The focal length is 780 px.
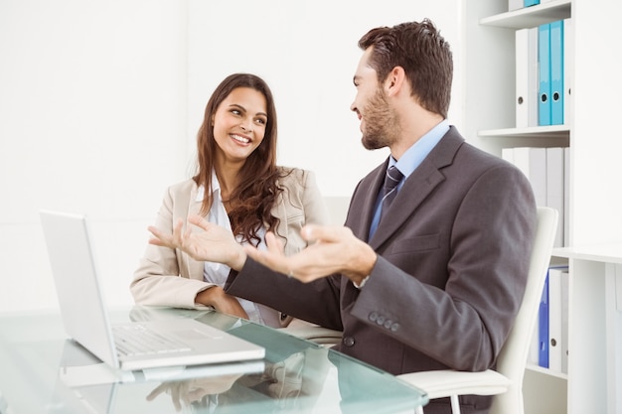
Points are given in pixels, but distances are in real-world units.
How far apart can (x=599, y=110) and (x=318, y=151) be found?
1.88 m

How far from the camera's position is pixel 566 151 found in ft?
9.68

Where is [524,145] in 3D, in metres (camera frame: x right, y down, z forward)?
(0.93, -0.27, 3.40)

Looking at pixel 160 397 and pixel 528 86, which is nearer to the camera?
pixel 160 397

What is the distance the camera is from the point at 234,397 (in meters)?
1.22

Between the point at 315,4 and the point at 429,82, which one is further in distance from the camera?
the point at 315,4

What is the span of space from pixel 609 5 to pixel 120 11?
231 centimetres

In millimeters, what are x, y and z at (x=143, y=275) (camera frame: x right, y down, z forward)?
(-525, 215, 2438)

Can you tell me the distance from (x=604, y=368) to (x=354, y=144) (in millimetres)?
2111

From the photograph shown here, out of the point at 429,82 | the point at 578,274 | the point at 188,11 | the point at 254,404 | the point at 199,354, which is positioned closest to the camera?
the point at 254,404

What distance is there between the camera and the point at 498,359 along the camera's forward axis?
5.50 ft

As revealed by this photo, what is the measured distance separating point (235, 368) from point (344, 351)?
1.66 ft

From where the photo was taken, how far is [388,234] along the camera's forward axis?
1760 mm

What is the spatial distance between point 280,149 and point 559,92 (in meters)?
1.74

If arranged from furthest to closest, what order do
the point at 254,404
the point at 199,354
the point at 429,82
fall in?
the point at 429,82
the point at 199,354
the point at 254,404

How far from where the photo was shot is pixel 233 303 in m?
2.27

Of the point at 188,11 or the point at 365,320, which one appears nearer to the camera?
the point at 365,320

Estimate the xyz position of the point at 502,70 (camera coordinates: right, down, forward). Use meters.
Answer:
(0.83, -0.59, 3.39)

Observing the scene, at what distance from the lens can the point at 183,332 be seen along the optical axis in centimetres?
164

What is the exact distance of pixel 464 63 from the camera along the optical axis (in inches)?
130

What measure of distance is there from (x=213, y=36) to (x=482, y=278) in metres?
2.87

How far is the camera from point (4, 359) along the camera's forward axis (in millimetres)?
1520

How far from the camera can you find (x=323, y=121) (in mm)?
4434
